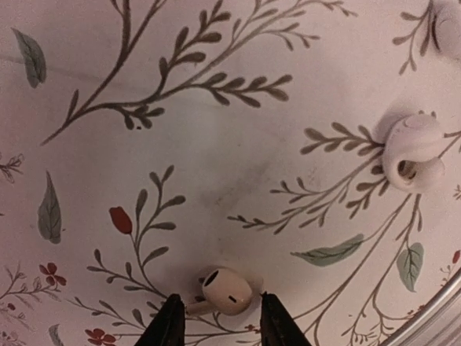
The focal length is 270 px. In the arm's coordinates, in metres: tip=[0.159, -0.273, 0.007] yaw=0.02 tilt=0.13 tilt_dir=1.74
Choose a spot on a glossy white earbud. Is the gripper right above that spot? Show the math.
Glossy white earbud: pixel (414, 167)
Going straight down, the gripper lands at: (223, 305)
Offset right in the image ≈ 0.065 m
Offset up in the image ≈ 0.055 m
Image right, in the arm's axes = (cos(yaw), sin(yaw)) = (cos(0.02), sin(0.02)) = (1.000, 0.020)
Image up, in the arm's axes = (-sin(yaw), cos(yaw)) = (-0.020, 1.000)
Move = offset right × image right + offset up × image up = 0.065 × (1.000, 0.020) + 0.055 × (-0.020, 1.000) = (0.064, 0.056) m
Goal = tip + move = (0.159, -0.273) + (0.064, 0.056) = (0.223, -0.217) m
Length of the move = √(0.064² + 0.056²) = 0.085 m
Lined up (within 0.02 m)? 0.085 ≥ 0.02, so no
